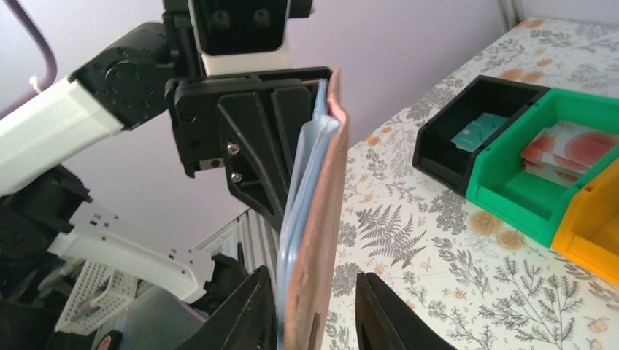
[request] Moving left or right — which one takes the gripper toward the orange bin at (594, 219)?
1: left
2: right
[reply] 2
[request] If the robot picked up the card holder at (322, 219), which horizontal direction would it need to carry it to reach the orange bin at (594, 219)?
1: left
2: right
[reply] 2
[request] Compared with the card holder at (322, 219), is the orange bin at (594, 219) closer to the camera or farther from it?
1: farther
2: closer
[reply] 1
